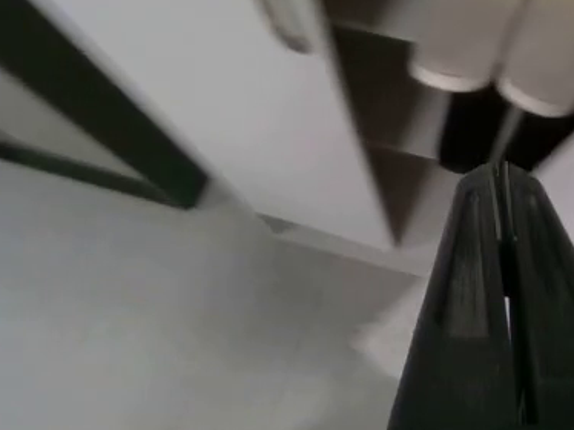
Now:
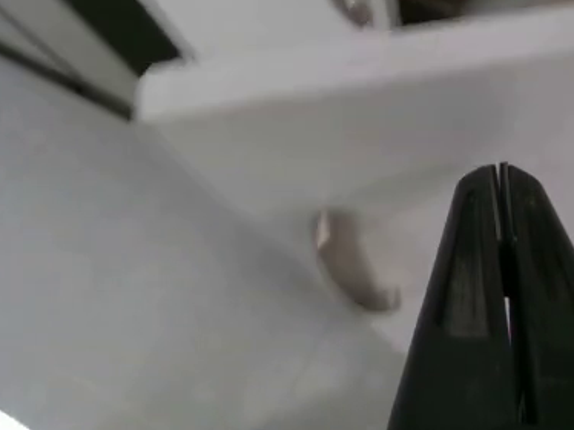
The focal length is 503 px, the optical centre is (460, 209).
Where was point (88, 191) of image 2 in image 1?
[30, 246]
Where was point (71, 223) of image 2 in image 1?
[17, 280]
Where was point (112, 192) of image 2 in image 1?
[57, 243]
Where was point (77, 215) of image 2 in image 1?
[23, 272]
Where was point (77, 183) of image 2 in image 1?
[16, 240]
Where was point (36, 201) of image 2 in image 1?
out of view
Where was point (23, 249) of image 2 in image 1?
out of view
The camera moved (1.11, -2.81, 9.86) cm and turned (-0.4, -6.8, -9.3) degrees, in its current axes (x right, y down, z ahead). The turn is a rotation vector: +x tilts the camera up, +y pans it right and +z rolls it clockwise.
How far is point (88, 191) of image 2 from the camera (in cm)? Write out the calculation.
Same point in image 1: (30, 246)
Lens distortion: small
Without the rotation = (30, 246) rotated by (0.4, 6.8, 9.3) degrees = (124, 180)
Shift in x = 124 - 88 = 36 px
Pixels from centre = 124 - 460 = -336 px
Depth = (focal length × move right - pixels from centre × move ahead) / shift = (503 × 1.11 - (-336) × 9.86) / 36 = (558.33 - (-3312.96)) / 36 = 3871.29 / 36 = 107.5 cm
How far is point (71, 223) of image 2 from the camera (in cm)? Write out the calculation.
Same point in image 1: (17, 280)
Lens distortion: small
Without the rotation = (17, 280) rotated by (0.4, 6.8, 9.3) degrees = (109, 209)
Shift in x = 109 - 71 = 38 px
Pixels from centre = 109 - 460 = -351 px
Depth = (focal length × move right - pixels from centre × move ahead) / shift = (503 × 1.11 - (-351) × 9.86) / 38 = (558.33 - (-3460.86)) / 38 = 4019.19 / 38 = 105.8 cm
